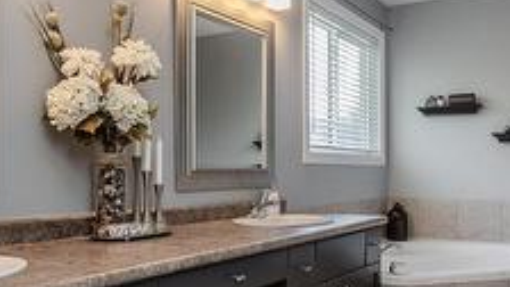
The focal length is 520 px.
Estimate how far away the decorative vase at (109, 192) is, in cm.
176.7
